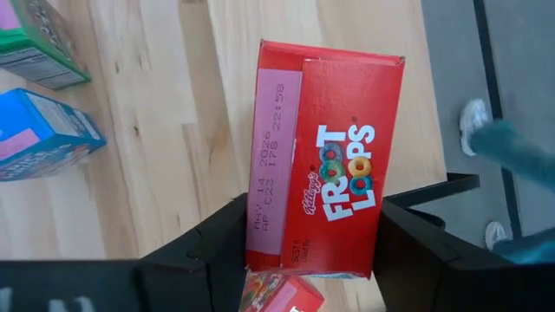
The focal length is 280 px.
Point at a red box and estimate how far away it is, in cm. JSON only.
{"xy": [328, 89], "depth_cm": 8.1}
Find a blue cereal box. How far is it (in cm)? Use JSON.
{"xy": [50, 135], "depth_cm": 21.2}
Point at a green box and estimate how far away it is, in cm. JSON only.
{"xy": [39, 55], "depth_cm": 23.5}
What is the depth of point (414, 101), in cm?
25.8
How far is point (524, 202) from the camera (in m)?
1.605
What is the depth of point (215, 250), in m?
0.065
